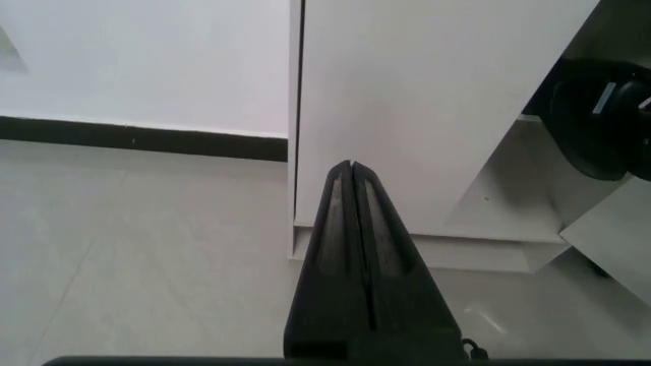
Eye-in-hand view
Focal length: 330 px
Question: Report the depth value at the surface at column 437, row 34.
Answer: 24.6 cm

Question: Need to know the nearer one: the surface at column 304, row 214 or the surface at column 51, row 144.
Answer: The surface at column 304, row 214

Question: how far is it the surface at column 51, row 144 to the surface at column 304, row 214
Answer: 55.0 cm

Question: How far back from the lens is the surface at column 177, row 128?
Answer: 60.5 cm

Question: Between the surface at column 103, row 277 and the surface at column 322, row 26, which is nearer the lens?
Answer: The surface at column 322, row 26

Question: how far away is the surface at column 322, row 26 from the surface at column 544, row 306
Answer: 57.9 cm

